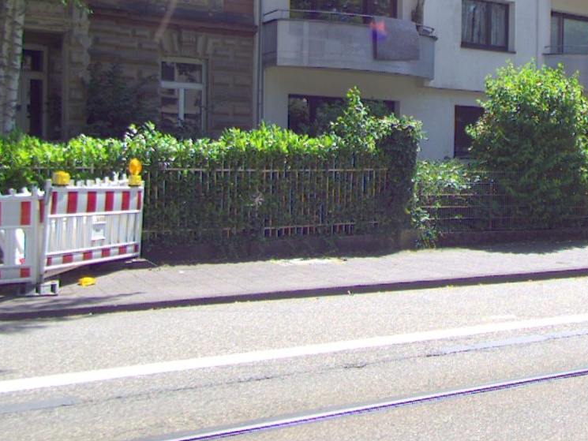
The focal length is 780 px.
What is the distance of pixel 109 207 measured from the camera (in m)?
10.1

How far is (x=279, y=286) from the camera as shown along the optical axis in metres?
8.98

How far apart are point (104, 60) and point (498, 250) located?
8.99 m

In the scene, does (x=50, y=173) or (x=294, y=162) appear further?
(x=294, y=162)

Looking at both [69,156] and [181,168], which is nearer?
[69,156]

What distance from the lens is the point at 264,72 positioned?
18041 mm

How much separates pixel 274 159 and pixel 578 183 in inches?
265

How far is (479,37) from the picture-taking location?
21.0 meters

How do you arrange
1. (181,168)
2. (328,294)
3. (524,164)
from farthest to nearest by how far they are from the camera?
(524,164) > (181,168) > (328,294)

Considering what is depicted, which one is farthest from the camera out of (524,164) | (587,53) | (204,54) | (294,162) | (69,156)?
(587,53)

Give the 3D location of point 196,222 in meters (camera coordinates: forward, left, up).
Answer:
(11.40, 1.41, -0.03)

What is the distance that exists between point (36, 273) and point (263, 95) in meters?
10.1

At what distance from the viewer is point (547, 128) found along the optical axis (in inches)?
562

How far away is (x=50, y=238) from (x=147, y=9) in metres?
8.92

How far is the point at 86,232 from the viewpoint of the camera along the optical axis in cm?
962

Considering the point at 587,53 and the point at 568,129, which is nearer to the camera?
the point at 568,129

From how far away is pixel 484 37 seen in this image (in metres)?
21.0

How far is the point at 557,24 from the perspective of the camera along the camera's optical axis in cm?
2260

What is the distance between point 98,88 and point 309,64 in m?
5.11

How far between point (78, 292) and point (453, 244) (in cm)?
643

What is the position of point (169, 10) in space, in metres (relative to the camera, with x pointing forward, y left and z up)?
(16.81, 2.71, 4.40)

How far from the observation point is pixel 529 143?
47.5ft

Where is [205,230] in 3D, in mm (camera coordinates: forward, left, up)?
(11471, 1274, -138)
